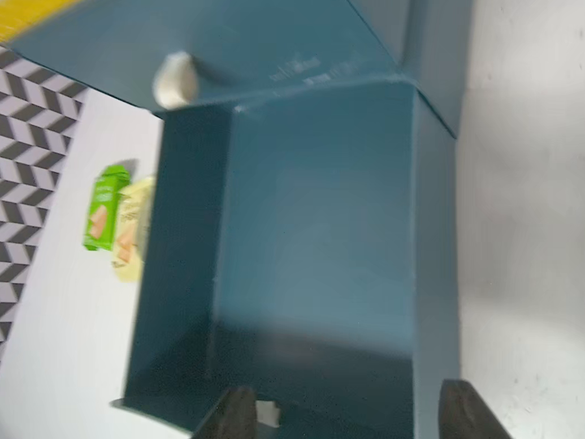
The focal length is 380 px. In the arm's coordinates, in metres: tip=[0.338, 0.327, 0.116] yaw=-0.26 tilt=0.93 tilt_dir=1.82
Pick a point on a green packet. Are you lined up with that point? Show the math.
Green packet: pixel (115, 177)
Spot straight below the gripper: (438, 350)
Error right in the image ≈ -0.313 m
Error up in the image ≈ 0.132 m
Image right, in the arm's axes = (cos(yaw), sin(yaw)) = (cos(-0.26), sin(-0.26)) = (0.966, -0.257)
Image up, in the arm's axes = (-sin(yaw), cos(yaw)) = (0.257, 0.966)
Move = error right × image right + error up × image up = -0.313 × (0.966, -0.257) + 0.132 × (0.257, 0.966) = (-0.268, 0.208) m
Target = tip + move = (0.338, 0.327) + (-0.268, 0.208) = (0.070, 0.535) m
Length of the move = √((-0.268)² + 0.208²) = 0.339 m
Lined up (within 0.02 m)? 0.339 ≥ 0.02, so no
